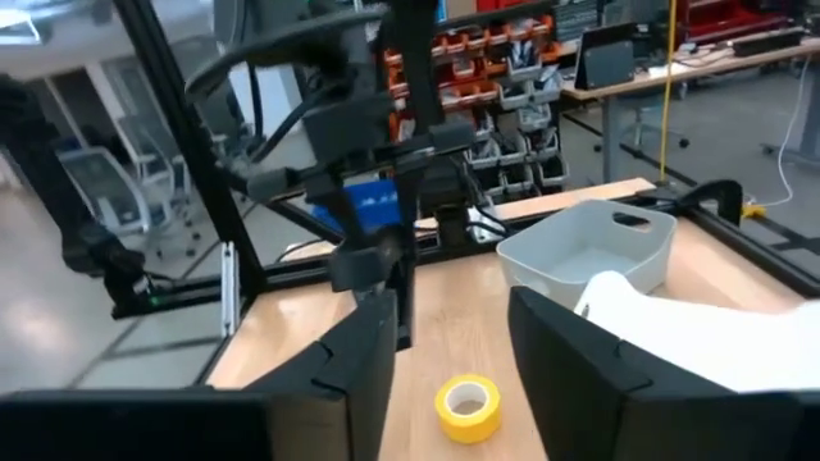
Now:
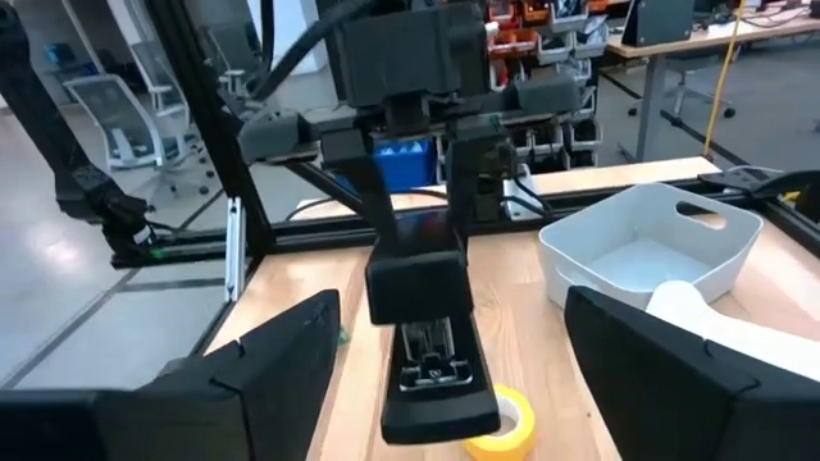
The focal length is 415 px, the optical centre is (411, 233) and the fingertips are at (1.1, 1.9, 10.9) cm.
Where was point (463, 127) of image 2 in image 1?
[401, 162]
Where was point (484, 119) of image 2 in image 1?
[416, 155]
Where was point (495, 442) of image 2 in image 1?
[465, 419]
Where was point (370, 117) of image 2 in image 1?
[335, 163]
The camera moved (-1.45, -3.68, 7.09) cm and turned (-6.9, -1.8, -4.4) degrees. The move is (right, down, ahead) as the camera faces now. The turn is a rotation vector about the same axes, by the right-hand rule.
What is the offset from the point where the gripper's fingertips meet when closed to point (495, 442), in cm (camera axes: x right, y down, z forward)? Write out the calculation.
Match in image 1: (465, 419)
Lens distortion: small
With the camera's turn undone = (465, 419) rotated by (6.9, 1.8, 4.4) degrees = (464, 366)
Shift in y = 366 - 442 = -76 px
Pixels from centre = 366 - 233 = 133 px
Depth = (focal length * move down - pixels from centre * move ahead) / shift = (415 * (-3.68) - 133 * 7.09) / (-76) = (-1527.2 - 942.97) / (-76) = -2470.17 / (-76) = 32.5 cm
Right of the camera = (x - centre x) * depth / focal length = (495 - 411) * 32.5 / 415 = 6.6 cm
Down from the camera = (y - centre y) * depth / focal length = (442 - 233) * 32.5 / 415 = 16.4 cm
Offset = (right, down, depth) - fingertips = (6.6, 16.4, 32.5) - (1.1, 1.9, 10.9) = (5.5, 14.5, 21.6) cm
Between the fingers? no
